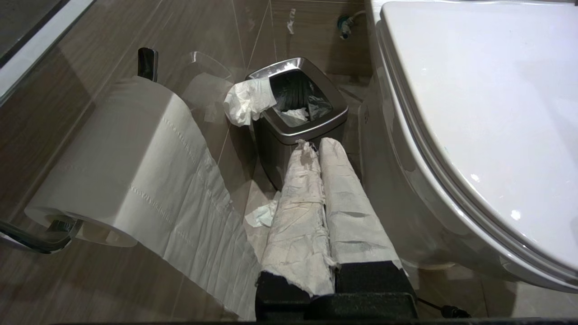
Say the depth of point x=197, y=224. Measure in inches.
10.1 in
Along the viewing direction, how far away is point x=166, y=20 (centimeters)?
33.5 cm
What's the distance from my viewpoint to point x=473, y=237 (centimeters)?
34.9 cm
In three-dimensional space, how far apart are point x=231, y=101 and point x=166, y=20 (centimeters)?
24.9 cm
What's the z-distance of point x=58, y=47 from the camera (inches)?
8.4 in
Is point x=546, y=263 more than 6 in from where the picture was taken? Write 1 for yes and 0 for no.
1
